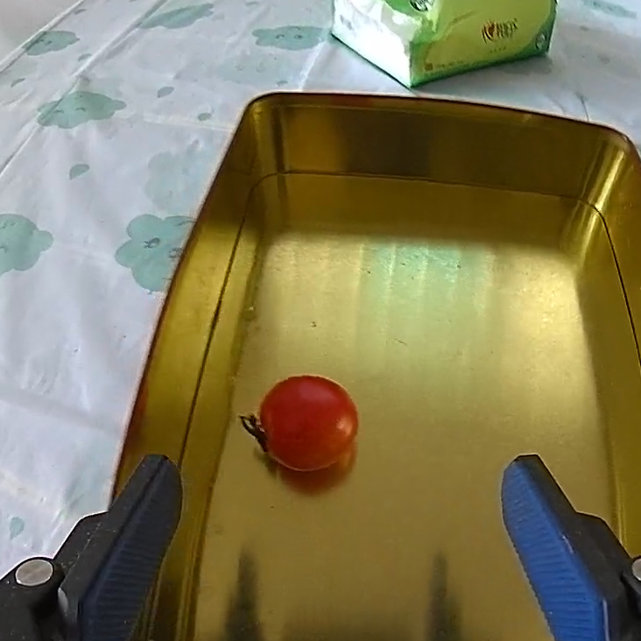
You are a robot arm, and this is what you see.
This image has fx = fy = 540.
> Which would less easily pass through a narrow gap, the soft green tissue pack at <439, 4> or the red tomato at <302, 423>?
The soft green tissue pack.
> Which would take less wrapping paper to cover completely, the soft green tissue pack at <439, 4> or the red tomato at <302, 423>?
The red tomato.
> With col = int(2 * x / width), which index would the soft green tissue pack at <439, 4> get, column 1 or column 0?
Column 1.
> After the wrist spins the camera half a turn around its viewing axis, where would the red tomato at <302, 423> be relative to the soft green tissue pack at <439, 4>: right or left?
Right.
